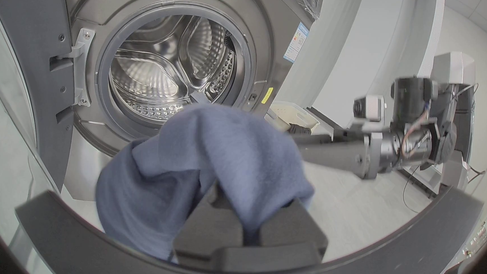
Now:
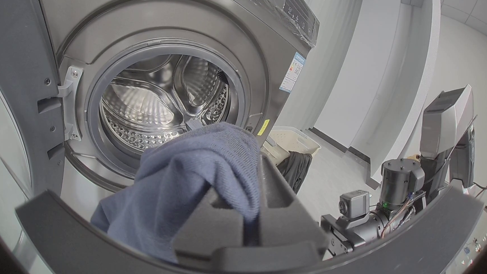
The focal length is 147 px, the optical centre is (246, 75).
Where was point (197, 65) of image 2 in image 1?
[200, 39]
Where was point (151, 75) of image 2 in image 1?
[156, 46]
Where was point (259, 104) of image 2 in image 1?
[264, 71]
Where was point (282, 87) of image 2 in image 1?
[285, 56]
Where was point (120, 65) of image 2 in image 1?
[133, 25]
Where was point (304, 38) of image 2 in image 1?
[308, 9]
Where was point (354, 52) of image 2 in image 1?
[355, 35]
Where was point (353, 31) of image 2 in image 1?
[355, 13]
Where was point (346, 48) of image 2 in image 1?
[347, 29]
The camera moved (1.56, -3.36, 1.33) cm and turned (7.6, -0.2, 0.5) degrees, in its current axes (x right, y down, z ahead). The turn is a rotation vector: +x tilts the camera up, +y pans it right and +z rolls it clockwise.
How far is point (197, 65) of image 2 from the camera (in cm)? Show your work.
In image 1: (200, 39)
Lens distortion: small
Corrected for the turn = (200, 39) rotated by (-7.6, 0.2, -0.5) degrees = (201, 60)
Parallax in y = 60 - 65 = -5 px, too small to triangulate
Estimated depth ≈ 55.2 cm
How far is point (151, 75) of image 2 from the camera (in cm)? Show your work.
In image 1: (156, 46)
Lens distortion: too large to triangulate
Estimated depth ≈ 44.9 cm
